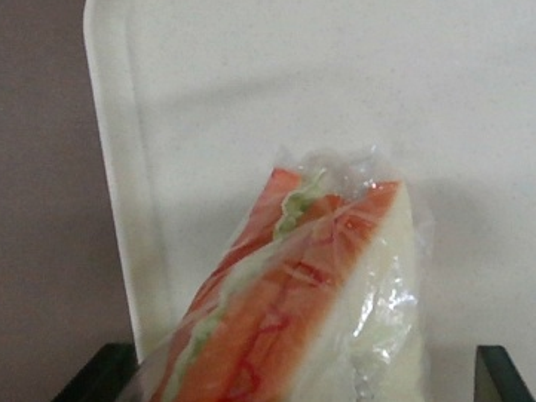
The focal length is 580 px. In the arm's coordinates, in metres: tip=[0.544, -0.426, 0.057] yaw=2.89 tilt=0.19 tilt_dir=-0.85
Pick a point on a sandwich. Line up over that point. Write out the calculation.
Sandwich: at (306, 355)
Spot straight below the gripper: (310, 353)
Offset right in the image ≈ 0.005 m
Offset up in the image ≈ 0.009 m
Image right, in the arm's axes = (cos(yaw), sin(yaw)) = (cos(2.89), sin(2.89)) = (-0.969, 0.249)
Image up, in the arm's axes = (-sin(yaw), cos(yaw)) = (-0.249, -0.969)
Move = offset right * image right + offset up * image up = 0.005 * (-0.969, 0.249) + 0.009 * (-0.249, -0.969) = (-0.007, -0.007) m
Goal = tip + move = (0.544, -0.426) + (-0.007, -0.007) = (0.537, -0.433) m
Length of the move = sqrt((-0.007)^2 + (-0.007)^2) = 0.010 m
Lined up before moving (within 0.02 m)? 0.010 < 0.02, so yes
